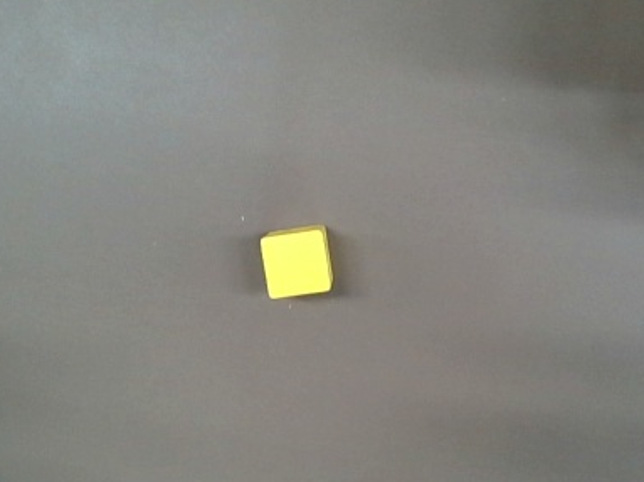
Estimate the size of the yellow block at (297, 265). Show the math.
True size ≈ 5.3 cm
Opposite edges: (292, 228), (301, 294)
Apparent size = √((301 - 292)² + (294 - 228)²) = 67 px
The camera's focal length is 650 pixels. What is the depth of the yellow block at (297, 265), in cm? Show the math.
Depth = focal length × true size / apparent size = 650 × 5.3 / 67 = 51.4 cm
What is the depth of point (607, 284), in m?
0.557
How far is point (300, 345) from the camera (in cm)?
57.2
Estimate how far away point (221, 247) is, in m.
0.559
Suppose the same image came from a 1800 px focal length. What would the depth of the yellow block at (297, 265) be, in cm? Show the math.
Depth = focal length × true size / apparent size = 1800 × 5.3 / 67 = 142.4 cm
